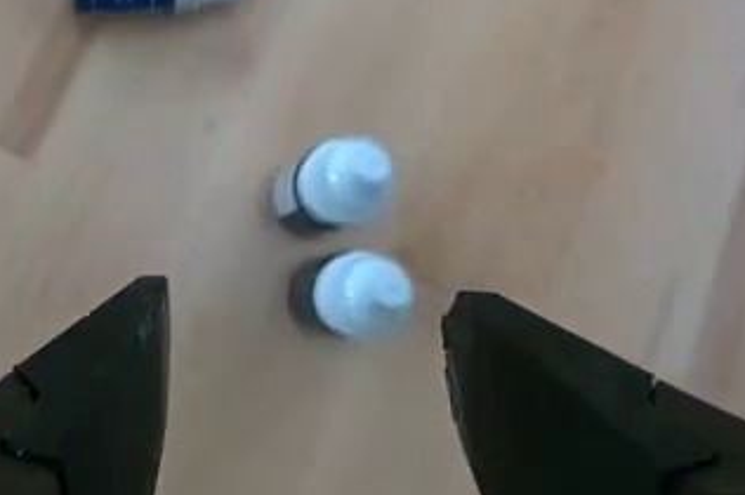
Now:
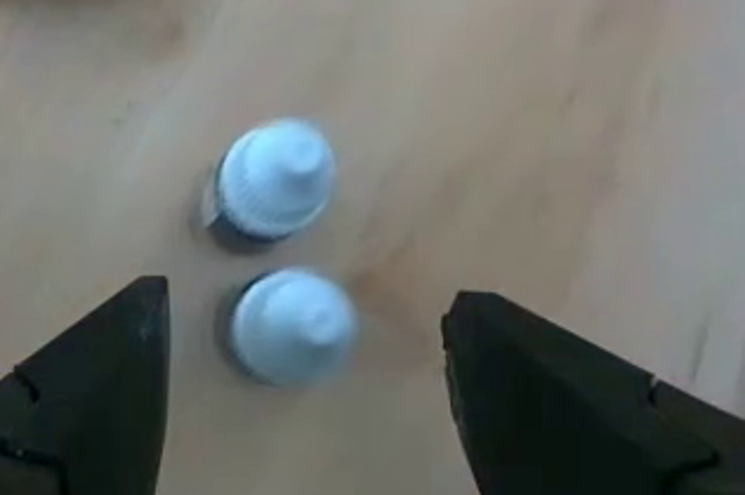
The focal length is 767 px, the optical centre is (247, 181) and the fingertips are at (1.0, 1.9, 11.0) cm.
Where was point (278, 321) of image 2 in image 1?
[358, 290]
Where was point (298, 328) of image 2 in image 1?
[374, 296]
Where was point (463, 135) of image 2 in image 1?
[482, 131]
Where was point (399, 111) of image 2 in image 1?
[430, 114]
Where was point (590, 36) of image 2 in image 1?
[584, 41]
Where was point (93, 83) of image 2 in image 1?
[183, 101]
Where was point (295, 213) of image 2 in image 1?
[364, 209]
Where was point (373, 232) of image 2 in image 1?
[412, 213]
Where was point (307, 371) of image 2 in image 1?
[381, 329]
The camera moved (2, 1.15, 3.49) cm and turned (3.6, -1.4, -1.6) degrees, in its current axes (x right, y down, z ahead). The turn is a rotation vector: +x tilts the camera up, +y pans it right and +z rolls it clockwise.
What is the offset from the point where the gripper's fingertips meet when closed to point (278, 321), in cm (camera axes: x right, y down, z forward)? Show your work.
Same point in image 1: (358, 290)
Lens distortion: small
Corrected for the turn = (358, 290) rotated by (-3.6, 1.4, 1.6) degrees = (375, 344)
Disparity in x = 375 - 278 = 97 px
Pixels from centre = 375 - 247 = 128 px
Depth = (focal length · move right - pixels from centre · move ahead) / disparity = (767 · 2 - 128 · 3.49) / 97 = (1534 - 446.72) / 97 = 1087.28 / 97 = 11.2 cm
Right of the camera = (x - centre x) · depth / focal length = (278 - 247) · 11.2 / 767 = 0.5 cm
Down from the camera = (y - centre y) · depth / focal length = (321 - 181) · 11.2 / 767 = 2.0 cm
From the fingertips = (right, down, depth) - fingertips = (0.5, 2.0, 11.2) - (1.0, 1.9, 11.0) = (-0.5, 0.1, 0.2) cm
Between the fingers? yes
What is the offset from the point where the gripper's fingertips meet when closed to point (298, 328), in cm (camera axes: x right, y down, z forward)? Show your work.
Same point in image 1: (374, 296)
Lens distortion: small
Corrected for the turn = (374, 296) rotated by (-3.6, 1.4, 1.6) degrees = (391, 350)
Disparity in x = 391 - 298 = 93 px
Pixels from centre = 391 - 247 = 144 px
Depth = (focal length · move right - pixels from centre · move ahead) / disparity = (767 · 2 - 144 · 3.49) / 93 = (1534 - 502.56) / 93 = 1031.44 / 93 = 11.1 cm
Right of the camera = (x - centre x) · depth / focal length = (298 - 247) · 11.1 / 767 = 0.7 cm
Down from the camera = (y - centre y) · depth / focal length = (328 - 181) · 11.1 / 767 = 2.1 cm
From the fingertips = (right, down, depth) - fingertips = (0.7, 2.1, 11.1) - (1.0, 1.9, 11.0) = (-0.3, 0.2, 0.1) cm
Between the fingers? yes
